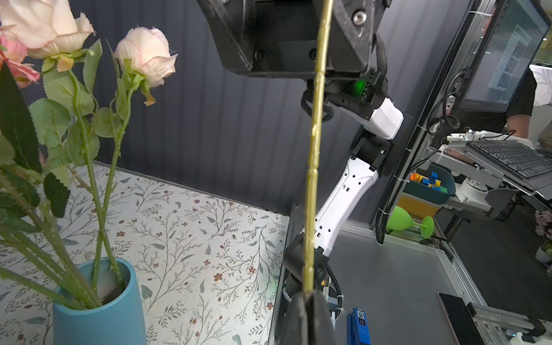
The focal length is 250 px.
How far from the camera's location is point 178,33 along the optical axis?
2.225 ft

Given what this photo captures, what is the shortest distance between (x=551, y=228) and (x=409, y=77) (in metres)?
3.03

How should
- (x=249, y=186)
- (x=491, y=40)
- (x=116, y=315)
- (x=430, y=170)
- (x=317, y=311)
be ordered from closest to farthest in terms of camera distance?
(x=317, y=311) → (x=116, y=315) → (x=491, y=40) → (x=249, y=186) → (x=430, y=170)

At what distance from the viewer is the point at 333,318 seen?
559mm

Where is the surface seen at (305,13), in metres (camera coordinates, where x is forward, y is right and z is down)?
(0.167, 0.021, -0.100)

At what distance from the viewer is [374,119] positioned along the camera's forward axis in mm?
388

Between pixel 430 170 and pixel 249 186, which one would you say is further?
pixel 430 170

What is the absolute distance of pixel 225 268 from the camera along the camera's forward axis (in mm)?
617

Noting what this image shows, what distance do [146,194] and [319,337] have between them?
31.01 inches

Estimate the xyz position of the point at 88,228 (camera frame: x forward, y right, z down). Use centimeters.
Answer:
(64.0, -42.0, 11.8)

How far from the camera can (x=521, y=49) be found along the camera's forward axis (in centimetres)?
50.8

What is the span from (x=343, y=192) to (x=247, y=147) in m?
0.38

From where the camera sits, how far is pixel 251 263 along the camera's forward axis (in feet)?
2.10

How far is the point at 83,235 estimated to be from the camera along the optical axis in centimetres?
62.3

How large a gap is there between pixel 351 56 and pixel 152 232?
652 mm

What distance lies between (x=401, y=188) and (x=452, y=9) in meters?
0.45

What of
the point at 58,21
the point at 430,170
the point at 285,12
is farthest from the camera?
the point at 430,170

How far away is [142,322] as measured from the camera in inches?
13.90

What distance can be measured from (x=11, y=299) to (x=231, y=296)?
36.0 centimetres

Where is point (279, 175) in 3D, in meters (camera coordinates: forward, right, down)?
(0.818, 0.016, 0.007)

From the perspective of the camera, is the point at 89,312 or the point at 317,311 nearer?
the point at 317,311

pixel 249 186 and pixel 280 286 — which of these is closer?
pixel 280 286

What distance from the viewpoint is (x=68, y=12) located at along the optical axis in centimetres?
27.6
